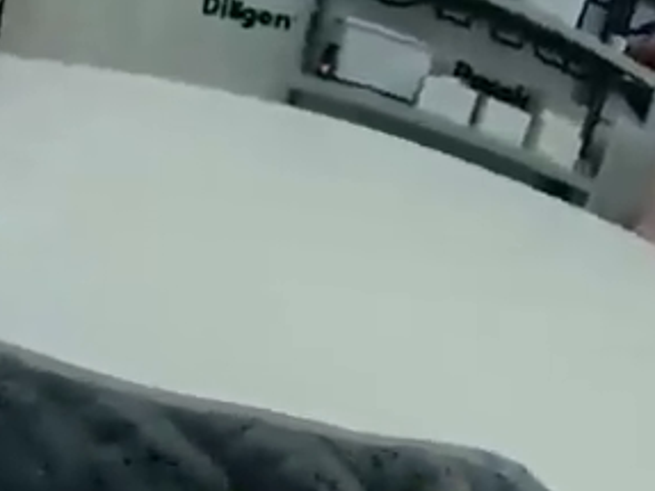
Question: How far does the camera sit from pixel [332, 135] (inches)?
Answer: 24.7 in

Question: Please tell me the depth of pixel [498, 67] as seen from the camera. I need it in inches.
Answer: 88.9 in

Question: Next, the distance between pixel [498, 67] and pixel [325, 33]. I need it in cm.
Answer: 89.0 cm

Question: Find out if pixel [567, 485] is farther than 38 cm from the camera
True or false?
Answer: false

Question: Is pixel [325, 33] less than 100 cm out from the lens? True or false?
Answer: false

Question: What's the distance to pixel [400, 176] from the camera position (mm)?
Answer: 533 mm

